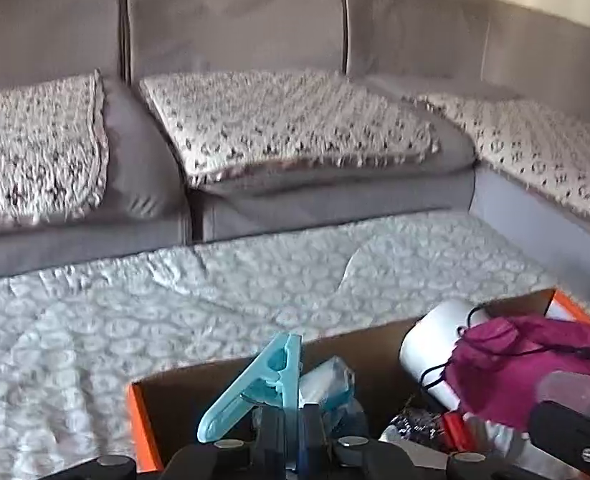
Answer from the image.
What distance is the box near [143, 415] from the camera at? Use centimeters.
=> 17.9
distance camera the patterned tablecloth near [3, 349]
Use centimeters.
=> 31.4
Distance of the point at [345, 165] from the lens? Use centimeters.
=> 87.5
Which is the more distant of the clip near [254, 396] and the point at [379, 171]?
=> point at [379, 171]
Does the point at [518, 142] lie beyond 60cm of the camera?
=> yes
